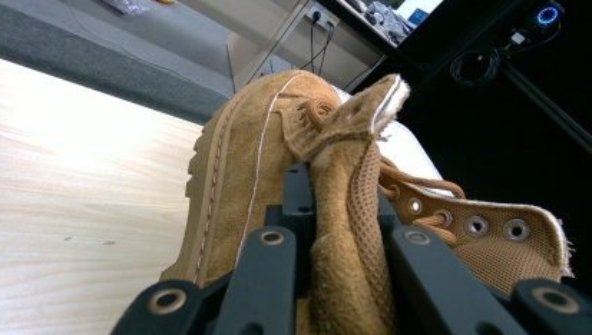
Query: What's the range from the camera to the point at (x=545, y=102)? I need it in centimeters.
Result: ~102.9 cm
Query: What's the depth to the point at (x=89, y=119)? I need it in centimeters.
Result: ~36.2 cm
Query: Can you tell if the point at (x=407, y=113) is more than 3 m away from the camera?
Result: nope
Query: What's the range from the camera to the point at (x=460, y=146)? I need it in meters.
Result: ~1.231 m
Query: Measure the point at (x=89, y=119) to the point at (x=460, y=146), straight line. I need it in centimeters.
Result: ~125.0 cm
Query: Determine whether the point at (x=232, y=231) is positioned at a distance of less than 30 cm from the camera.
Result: yep
